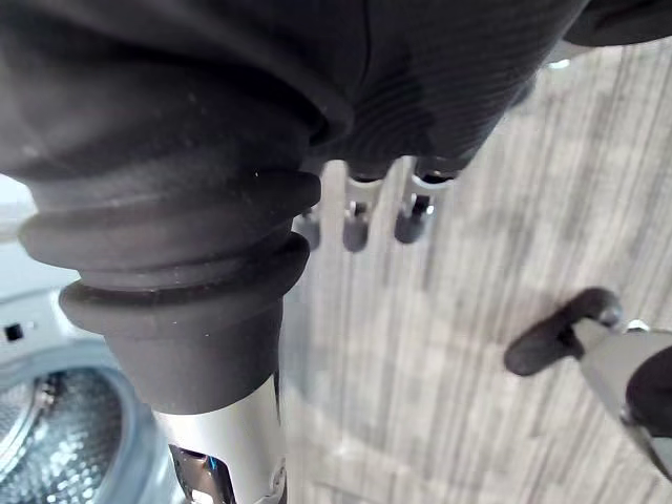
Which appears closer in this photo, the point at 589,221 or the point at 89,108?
the point at 89,108

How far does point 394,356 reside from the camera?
2.170ft

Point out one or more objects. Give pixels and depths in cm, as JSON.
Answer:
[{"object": "drum", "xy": [47, 436], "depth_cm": 45.0}]

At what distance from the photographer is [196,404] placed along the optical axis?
0.239 feet

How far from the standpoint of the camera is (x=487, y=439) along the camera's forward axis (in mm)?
655

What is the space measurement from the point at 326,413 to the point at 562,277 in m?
0.576

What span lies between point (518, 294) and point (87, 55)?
637 millimetres

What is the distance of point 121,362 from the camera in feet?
0.242

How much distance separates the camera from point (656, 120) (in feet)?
1.457

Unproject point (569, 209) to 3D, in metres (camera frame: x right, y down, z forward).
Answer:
(0.385, -0.088, 0.503)

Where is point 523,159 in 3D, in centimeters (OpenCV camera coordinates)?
(30.8, -16.6, 49.8)

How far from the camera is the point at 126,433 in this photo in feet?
1.680

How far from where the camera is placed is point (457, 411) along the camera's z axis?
0.656m

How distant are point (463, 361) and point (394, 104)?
0.644 meters

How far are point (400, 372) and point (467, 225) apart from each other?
331 mm

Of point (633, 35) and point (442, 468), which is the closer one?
point (633, 35)

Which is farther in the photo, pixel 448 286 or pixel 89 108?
pixel 448 286

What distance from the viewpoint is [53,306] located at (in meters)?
0.362
